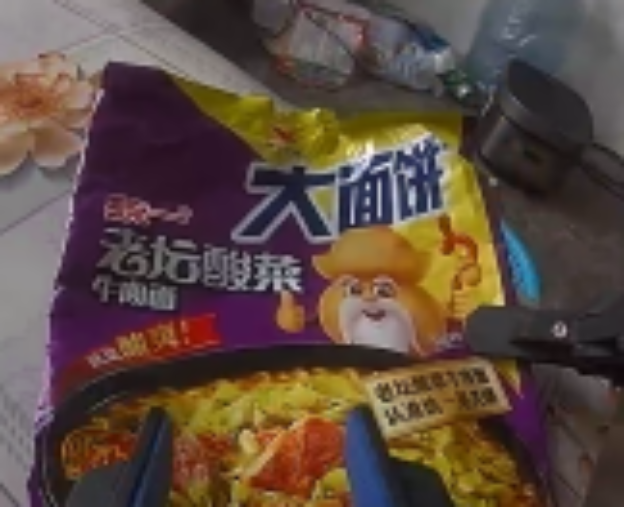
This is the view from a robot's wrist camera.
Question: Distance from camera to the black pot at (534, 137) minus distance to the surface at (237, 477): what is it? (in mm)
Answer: 942

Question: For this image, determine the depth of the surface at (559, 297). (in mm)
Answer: 999

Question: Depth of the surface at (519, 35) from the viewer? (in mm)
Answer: 1270

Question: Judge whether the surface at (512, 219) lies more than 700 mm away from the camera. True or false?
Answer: True.

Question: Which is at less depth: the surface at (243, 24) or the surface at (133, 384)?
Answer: surface at (133, 384)

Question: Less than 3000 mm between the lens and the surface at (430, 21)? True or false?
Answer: True.

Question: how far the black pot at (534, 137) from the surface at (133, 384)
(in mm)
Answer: 1108

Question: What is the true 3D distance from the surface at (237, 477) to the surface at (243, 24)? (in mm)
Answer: 1398

